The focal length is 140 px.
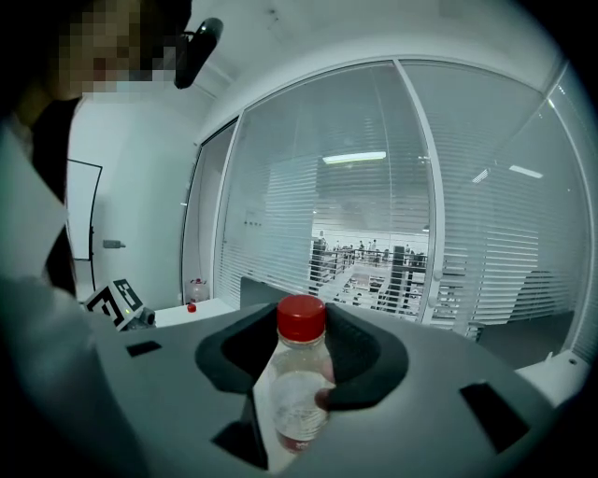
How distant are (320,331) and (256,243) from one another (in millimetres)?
761

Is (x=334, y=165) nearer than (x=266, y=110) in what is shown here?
Yes

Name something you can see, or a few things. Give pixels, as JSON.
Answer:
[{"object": "gripped water bottle", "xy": [296, 387]}]

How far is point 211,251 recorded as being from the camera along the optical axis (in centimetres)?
95.9

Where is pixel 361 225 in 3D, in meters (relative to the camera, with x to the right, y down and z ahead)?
(0.239, -0.032, 0.531)

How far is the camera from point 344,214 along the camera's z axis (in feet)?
1.863

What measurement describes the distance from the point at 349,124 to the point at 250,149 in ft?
2.214

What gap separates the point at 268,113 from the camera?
838mm

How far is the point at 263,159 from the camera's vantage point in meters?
0.809

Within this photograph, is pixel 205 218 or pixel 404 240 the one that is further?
pixel 205 218

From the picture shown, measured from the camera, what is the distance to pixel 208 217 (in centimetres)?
194.4

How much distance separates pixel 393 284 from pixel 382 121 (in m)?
0.700

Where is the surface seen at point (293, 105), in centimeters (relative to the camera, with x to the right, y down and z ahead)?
(-4.5, -84.8, 73.4)

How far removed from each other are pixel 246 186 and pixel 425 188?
956 mm

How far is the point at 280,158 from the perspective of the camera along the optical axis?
2.446 feet

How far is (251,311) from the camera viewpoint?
86mm

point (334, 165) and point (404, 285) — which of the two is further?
point (334, 165)

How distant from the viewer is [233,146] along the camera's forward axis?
3.211 ft
